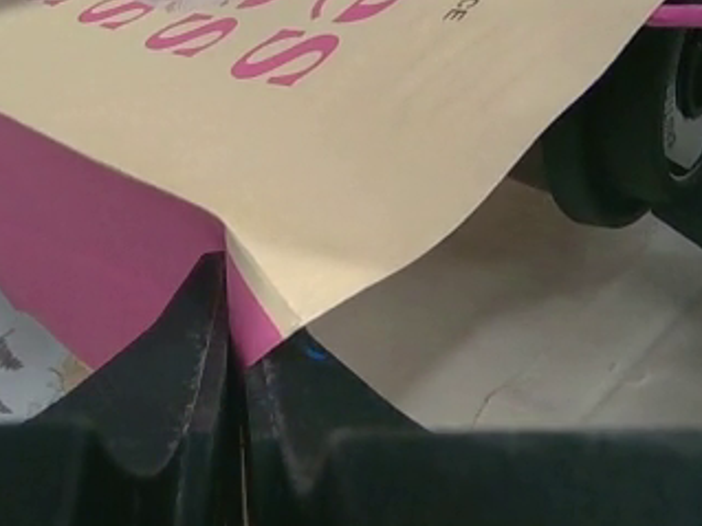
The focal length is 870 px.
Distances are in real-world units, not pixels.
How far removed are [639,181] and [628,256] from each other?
2.05 inches

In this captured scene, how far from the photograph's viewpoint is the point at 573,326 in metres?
0.238

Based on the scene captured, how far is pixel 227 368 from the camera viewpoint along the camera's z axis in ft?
0.325

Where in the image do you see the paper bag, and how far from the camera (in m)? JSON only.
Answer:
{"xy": [439, 14], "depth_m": 0.148}

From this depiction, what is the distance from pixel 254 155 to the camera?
5.29 inches

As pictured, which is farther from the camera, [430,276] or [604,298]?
[430,276]

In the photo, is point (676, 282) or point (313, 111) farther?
point (676, 282)

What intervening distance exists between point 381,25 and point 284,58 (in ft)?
0.059

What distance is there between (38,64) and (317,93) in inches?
3.11

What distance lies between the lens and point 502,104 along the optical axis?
0.127m

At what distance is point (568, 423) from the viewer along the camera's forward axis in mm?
219

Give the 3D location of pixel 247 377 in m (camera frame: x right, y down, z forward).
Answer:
(-0.011, 0.012, 0.096)

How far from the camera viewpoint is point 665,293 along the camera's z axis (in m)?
0.237

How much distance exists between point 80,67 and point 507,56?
9.2 cm

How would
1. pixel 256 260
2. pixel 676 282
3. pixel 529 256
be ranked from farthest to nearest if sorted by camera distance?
pixel 529 256, pixel 676 282, pixel 256 260

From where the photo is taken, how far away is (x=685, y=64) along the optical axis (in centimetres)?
18.8

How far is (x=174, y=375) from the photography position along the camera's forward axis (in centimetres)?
9.1

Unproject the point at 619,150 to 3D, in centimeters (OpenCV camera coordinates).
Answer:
(5.8, -2.5, 19.6)
